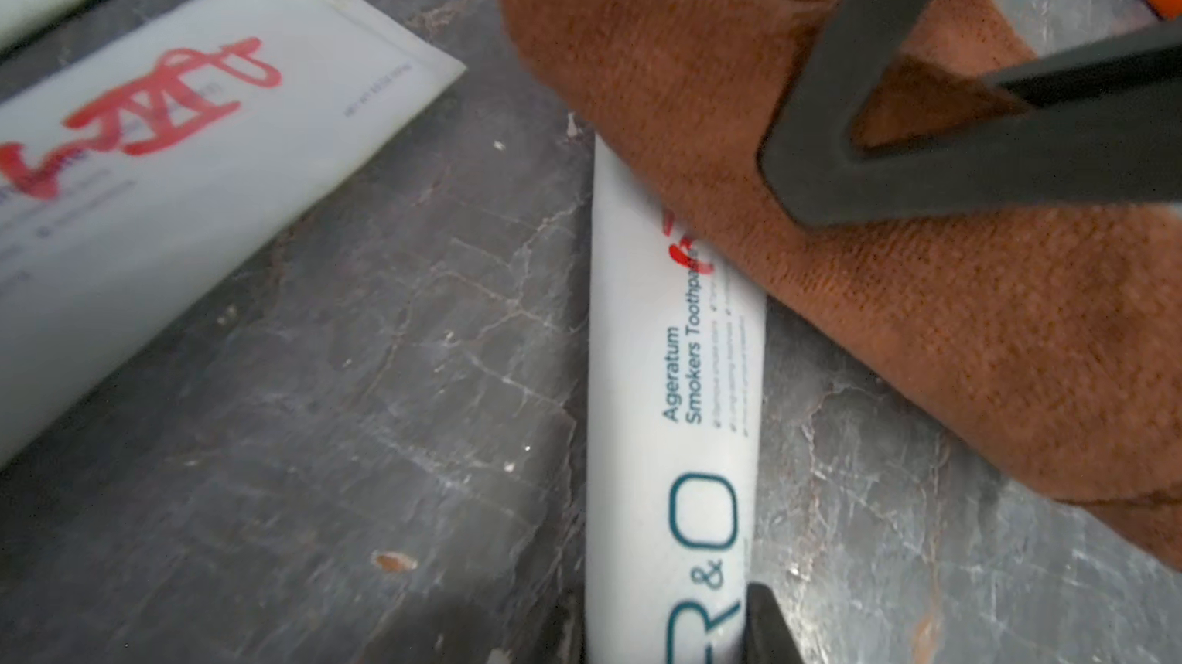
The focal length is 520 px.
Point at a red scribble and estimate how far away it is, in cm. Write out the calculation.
Position in the image: (156, 93)
Opposite edges: (118, 86), (155, 152)
Size in the image = √((155 - 118)² + (152 - 86)²) = 76 px
True size ≈ 1.5 cm
Distance from the camera = focal length × true size / size in the image = 520 × 1.5 / 76 = 10.3 cm
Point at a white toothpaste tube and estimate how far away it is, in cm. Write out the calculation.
Position in the image: (678, 309)
Opposite edges: (587, 476), (755, 480)
Size in the image = √((755 - 587)² + (480 - 476)²) = 168 px
True size ≈ 3.0 cm
Distance from the camera = focal length × true size / size in the image = 520 × 3.0 / 168 = 9.3 cm
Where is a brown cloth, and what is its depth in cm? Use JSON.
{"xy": [1074, 332], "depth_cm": 8.5}
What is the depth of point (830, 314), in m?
0.10
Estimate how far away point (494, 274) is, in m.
0.11
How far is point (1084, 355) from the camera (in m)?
0.09
